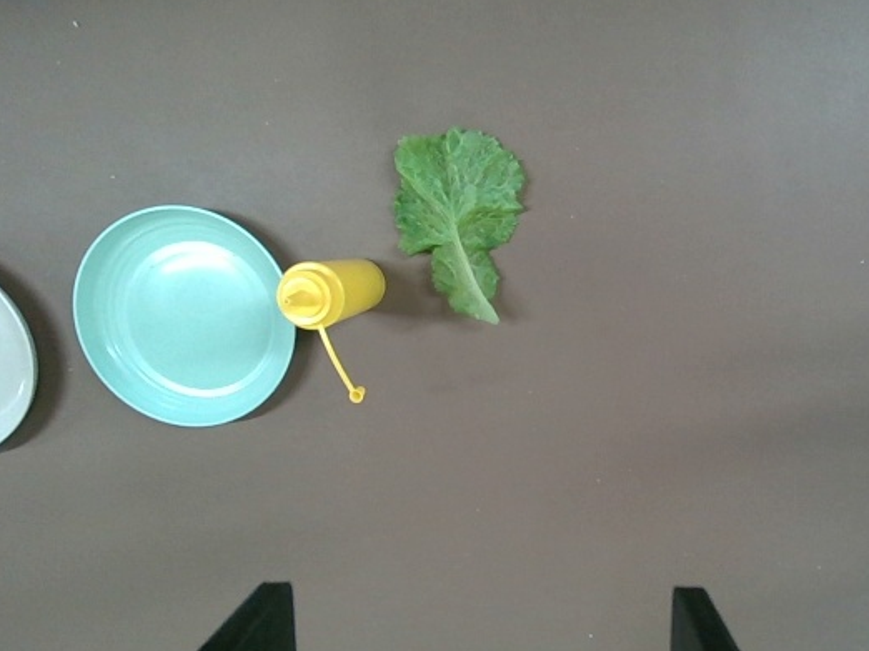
Query: If I'm the end effector, what's the offset to the yellow squeeze bottle from my fingertips? (in centimetres)
Result: left by 13.2 centimeters, then up by 7.7 centimeters, then forward by 28.9 centimeters
Query: Which direction along each gripper axis, and how far, to get the fingertips on the leaf? (in centimetres)
Result: left by 4.8 centimeters, then up by 15.1 centimeters, then forward by 41.2 centimeters
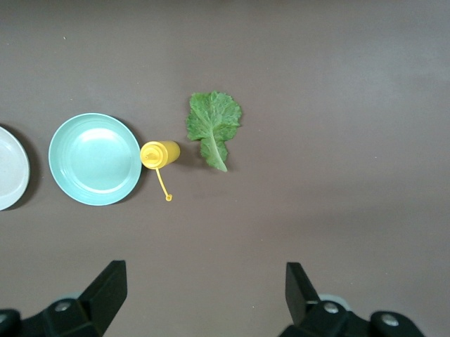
Query: If I'm the end effector, what's the offset to the yellow squeeze bottle from my fingertips? (in centimetres)
Result: left by 10.1 centimeters, then up by 5.2 centimeters, then forward by 29.2 centimeters
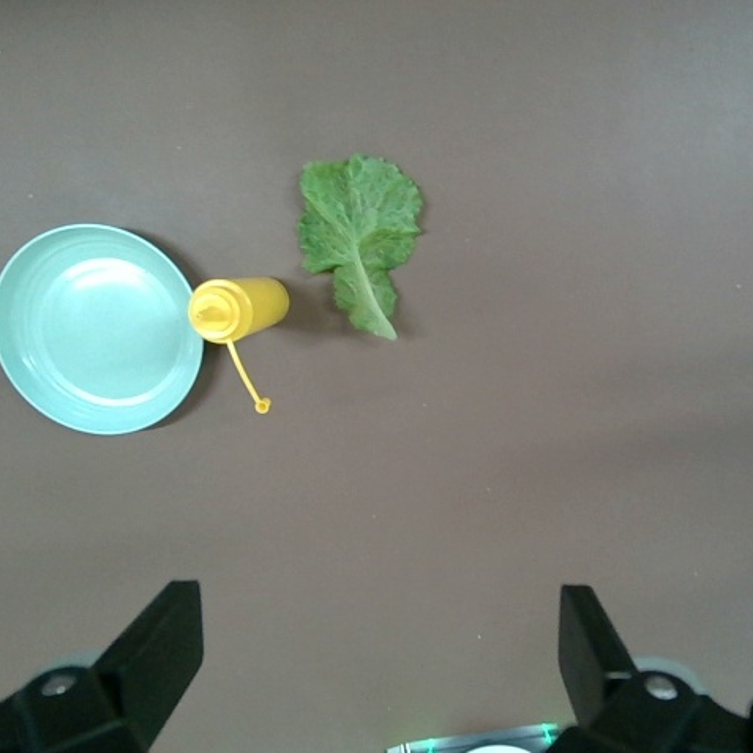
Query: If I'm the end effector, what's the offset to the leaf from my fingertips? (in centimetres)
Result: left by 4.9 centimeters, then up by 14.9 centimeters, then forward by 41.4 centimeters
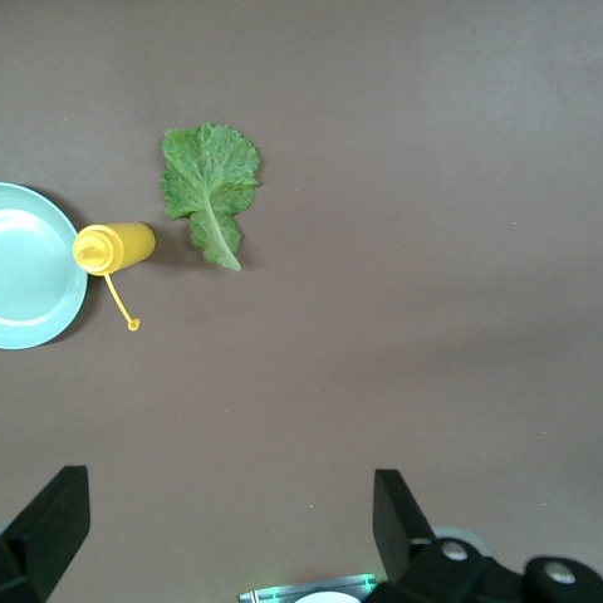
Query: If I'm the end effector, what's the offset to the yellow squeeze bottle from my fingertips? (in centimetres)
Result: left by 13.4 centimeters, then up by 7.7 centimeters, then forward by 28.8 centimeters
